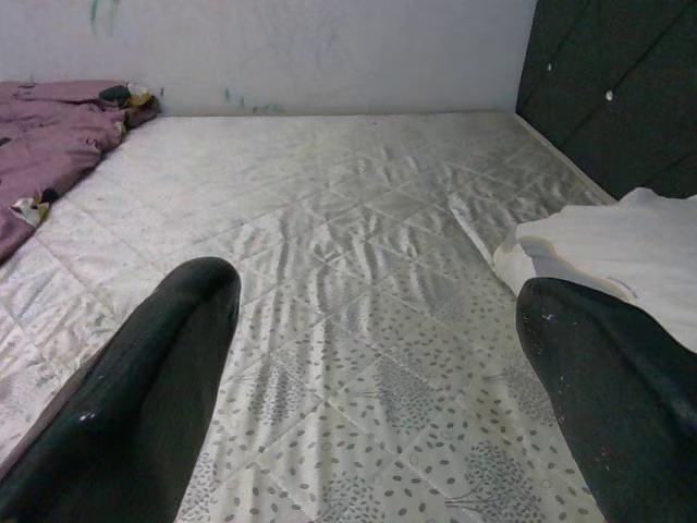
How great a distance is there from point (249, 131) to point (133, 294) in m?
0.666

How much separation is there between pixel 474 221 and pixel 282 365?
0.458 metres

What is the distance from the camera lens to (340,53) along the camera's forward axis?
121.2cm

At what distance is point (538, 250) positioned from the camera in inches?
22.05

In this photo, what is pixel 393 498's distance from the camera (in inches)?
16.06

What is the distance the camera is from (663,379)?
0.062 metres

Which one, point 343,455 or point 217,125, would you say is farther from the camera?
point 217,125

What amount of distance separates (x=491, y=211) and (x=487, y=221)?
0.119ft

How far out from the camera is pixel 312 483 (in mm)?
420

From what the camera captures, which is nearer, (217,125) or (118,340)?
(118,340)

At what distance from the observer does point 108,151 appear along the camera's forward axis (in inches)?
41.78

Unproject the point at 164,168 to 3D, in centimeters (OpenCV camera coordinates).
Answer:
(-41.9, -20.7, 99.3)

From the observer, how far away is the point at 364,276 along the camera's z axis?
0.681m

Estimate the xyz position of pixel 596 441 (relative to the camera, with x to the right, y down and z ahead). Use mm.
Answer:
(41, 30, 74)

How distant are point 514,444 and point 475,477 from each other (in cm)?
6.2

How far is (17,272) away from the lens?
0.686 metres

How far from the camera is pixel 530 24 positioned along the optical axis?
3.841 ft

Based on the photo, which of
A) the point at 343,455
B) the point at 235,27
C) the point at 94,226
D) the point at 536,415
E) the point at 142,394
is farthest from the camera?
the point at 235,27

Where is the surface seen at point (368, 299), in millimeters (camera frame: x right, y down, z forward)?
(24, 54, 638)

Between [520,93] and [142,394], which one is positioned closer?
[142,394]

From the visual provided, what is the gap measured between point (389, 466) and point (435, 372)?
0.134 meters

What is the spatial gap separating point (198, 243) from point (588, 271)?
582 millimetres

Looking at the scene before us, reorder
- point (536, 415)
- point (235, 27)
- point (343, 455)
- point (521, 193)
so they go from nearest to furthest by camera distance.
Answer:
1. point (343, 455)
2. point (536, 415)
3. point (521, 193)
4. point (235, 27)
